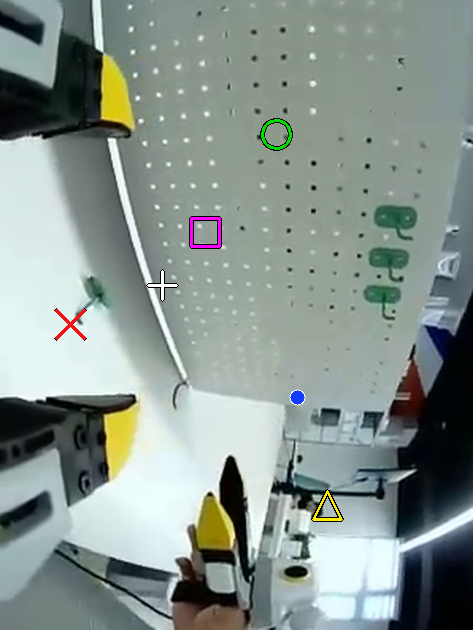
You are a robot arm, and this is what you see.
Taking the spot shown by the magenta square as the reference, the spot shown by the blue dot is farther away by 186mm.
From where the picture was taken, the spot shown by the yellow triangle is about 5048mm away.
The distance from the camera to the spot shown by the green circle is 276mm.
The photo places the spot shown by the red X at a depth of 328mm.
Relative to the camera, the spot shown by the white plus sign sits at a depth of 459mm.
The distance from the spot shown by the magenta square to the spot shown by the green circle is 143mm.
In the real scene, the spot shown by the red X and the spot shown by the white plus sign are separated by 160mm, point to point.
